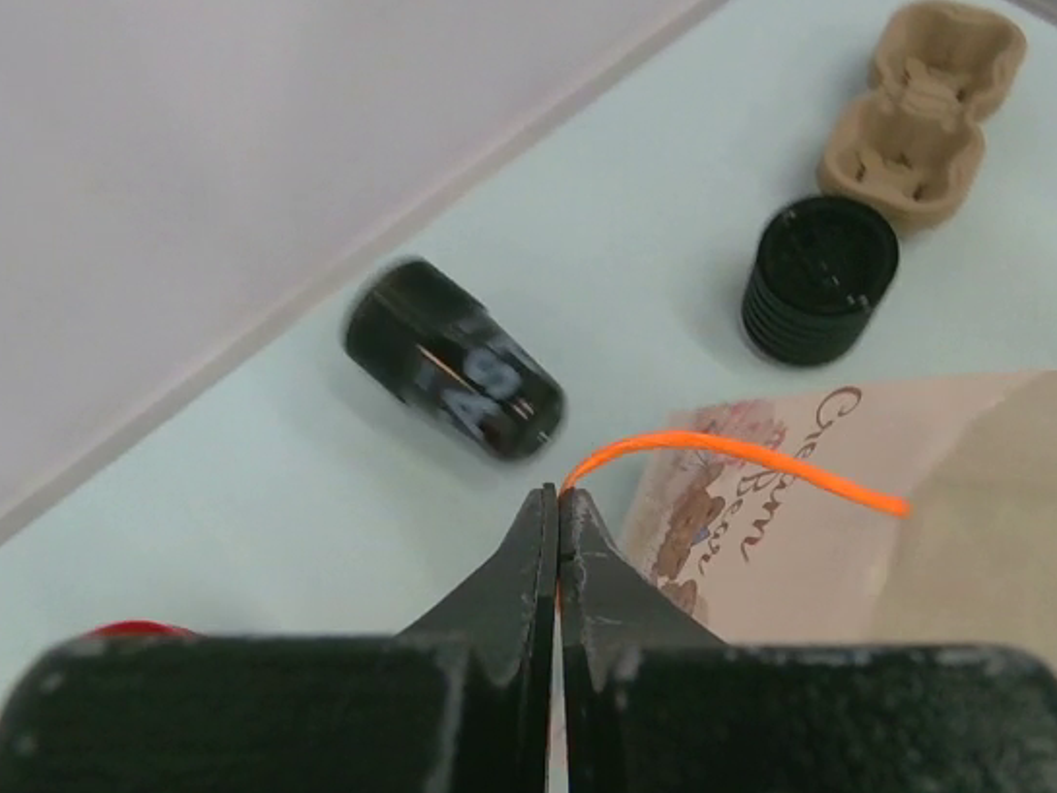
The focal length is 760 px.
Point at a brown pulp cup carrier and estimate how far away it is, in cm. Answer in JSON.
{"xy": [902, 154], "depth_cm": 58.8}
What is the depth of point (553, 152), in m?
0.671
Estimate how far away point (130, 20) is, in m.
0.427
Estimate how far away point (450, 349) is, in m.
0.499
